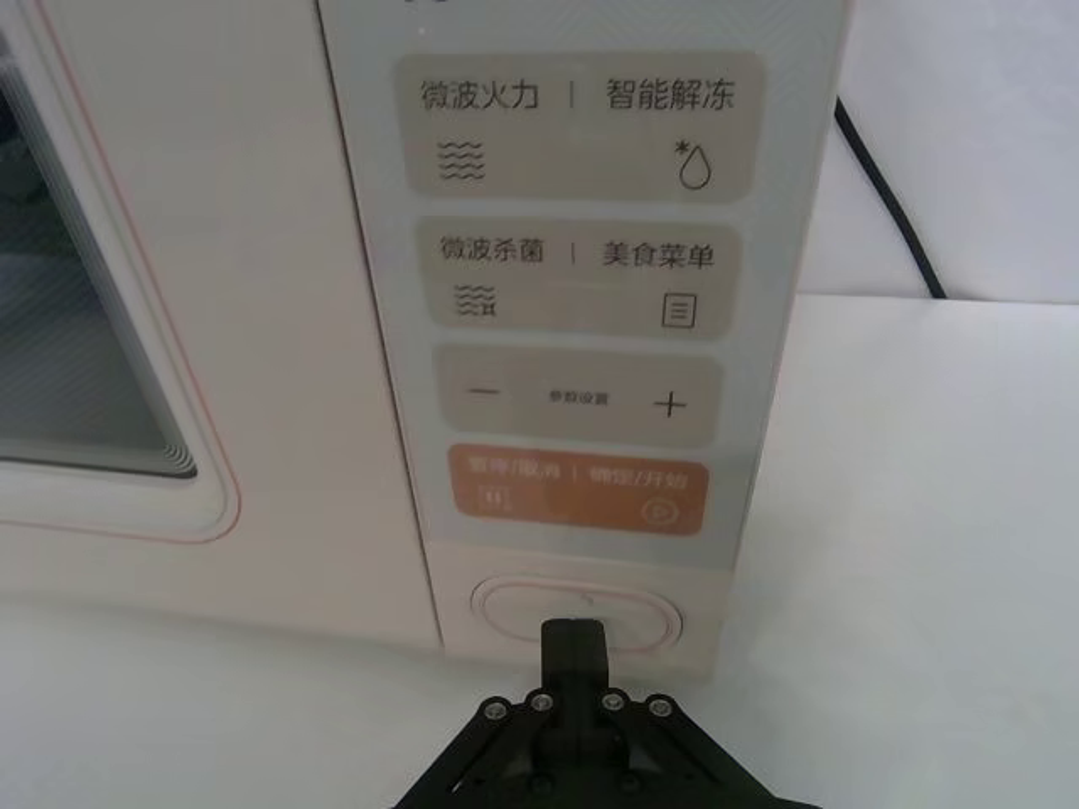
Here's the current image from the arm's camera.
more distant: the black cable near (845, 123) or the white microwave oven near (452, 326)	black cable
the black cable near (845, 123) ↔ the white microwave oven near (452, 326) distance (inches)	12.8
